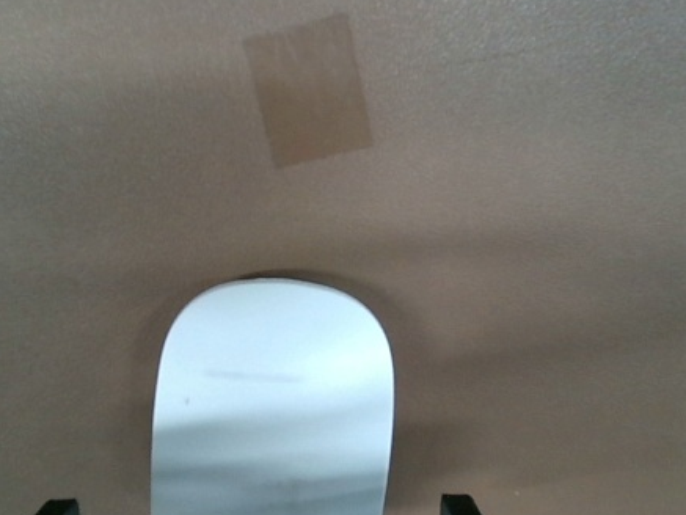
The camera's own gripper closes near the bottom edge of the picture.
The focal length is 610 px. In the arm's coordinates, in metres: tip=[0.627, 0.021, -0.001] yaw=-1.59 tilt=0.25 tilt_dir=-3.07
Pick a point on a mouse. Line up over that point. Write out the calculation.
Mouse: pixel (273, 396)
Going straight down, the gripper lands at: (263, 508)
Gap right in the image ≈ 0.004 m
Gap up in the image ≈ 0.036 m
Image right, in the arm's axes = (cos(yaw), sin(yaw)) = (cos(-1.59), sin(-1.59)) = (-0.019, -1.000)
Image up, in the arm's axes = (-sin(yaw), cos(yaw)) = (1.000, -0.019)
Move = gap right * image right + gap up * image up = 0.004 * (-0.019, -1.000) + 0.036 * (1.000, -0.019) = (0.036, -0.005) m
Goal = tip + move = (0.627, 0.021) + (0.036, -0.005) = (0.663, 0.016) m
Length of the move = sqrt(0.036^2 + (-0.005)^2) = 0.036 m
Lined up already (within 0.02 m)? 0.036 >= 0.02, so no
